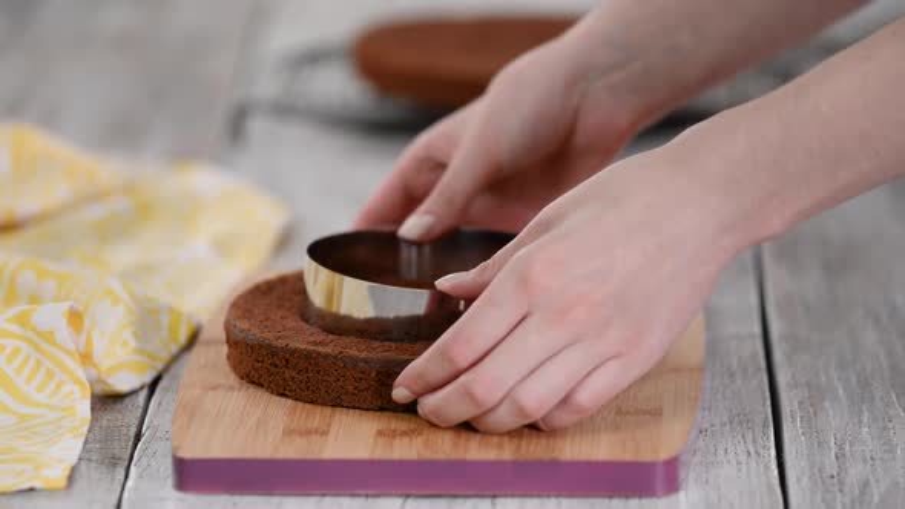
further back: the wooden cutting board at column 425, row 453 or the chocolate sponge cake at column 447, row 54 = The chocolate sponge cake
distance between the point at column 594, row 123 and the chocolate sponge cake at column 447, row 54 = 0.321 m
the point at column 826, row 348 or the point at column 657, row 172 nearer camera = The point at column 657, row 172
viewer distance to the point at column 594, row 123 = 1.120 m
